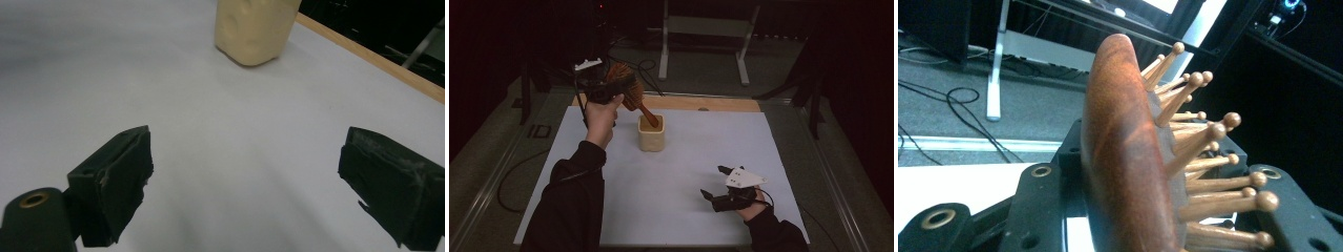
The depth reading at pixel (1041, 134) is 1.4 m.
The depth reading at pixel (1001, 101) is 1.4 m.
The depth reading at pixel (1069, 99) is 1.7 m.
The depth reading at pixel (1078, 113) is 1.7 m.
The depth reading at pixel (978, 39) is 1.5 m.
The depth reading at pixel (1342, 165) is 0.9 m.
